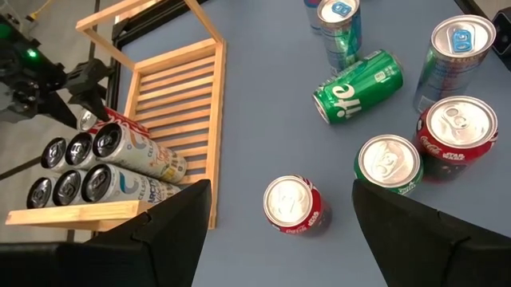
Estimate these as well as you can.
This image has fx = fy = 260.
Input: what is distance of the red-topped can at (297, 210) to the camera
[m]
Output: 0.273 meters or so.
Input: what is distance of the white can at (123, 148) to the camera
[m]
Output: 0.362 meters or so.
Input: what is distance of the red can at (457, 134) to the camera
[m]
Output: 0.243 meters or so.
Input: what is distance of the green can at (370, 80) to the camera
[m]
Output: 0.356 meters or so.
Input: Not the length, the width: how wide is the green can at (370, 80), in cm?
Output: Maybe 6.7 centimeters.
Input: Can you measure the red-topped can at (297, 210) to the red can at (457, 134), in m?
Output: 0.170 meters or so.
